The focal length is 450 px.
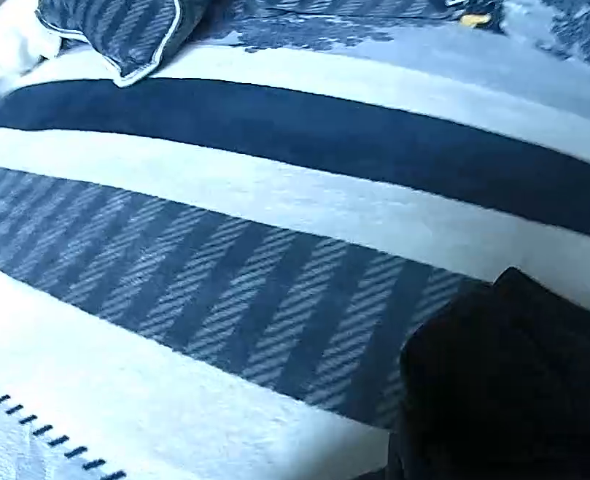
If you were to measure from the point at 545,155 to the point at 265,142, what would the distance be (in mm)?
223

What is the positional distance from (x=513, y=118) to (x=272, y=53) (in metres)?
0.258

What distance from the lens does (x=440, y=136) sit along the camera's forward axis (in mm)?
337

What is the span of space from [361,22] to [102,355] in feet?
1.546

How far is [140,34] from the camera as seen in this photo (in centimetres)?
44.6

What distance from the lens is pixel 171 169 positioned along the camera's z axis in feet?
1.095

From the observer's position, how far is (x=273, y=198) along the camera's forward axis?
29.8 cm

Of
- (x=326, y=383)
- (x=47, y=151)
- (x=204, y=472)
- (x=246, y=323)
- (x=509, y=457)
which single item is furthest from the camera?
(x=47, y=151)

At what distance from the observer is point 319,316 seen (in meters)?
0.231

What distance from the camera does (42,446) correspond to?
0.193m

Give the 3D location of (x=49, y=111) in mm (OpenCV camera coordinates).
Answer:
(-293, -160, 455)

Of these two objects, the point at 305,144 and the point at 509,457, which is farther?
the point at 305,144

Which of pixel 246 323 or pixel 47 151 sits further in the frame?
pixel 47 151

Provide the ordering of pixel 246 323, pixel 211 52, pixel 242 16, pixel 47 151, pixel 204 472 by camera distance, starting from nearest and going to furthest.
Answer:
pixel 204 472, pixel 246 323, pixel 47 151, pixel 211 52, pixel 242 16

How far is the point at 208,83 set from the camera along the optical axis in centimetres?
42.8

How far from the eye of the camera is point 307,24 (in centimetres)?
51.3

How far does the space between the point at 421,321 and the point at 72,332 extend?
0.201 meters

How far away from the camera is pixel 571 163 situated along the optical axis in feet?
1.019

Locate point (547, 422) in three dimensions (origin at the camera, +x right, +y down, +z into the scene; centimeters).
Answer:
(10.9, 7.9, 16.1)

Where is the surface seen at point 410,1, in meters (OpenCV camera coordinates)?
(0.125, -0.314, 0.508)

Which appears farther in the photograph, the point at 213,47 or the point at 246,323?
the point at 213,47

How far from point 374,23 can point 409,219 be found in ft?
1.156

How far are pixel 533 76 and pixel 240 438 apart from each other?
17.90 inches
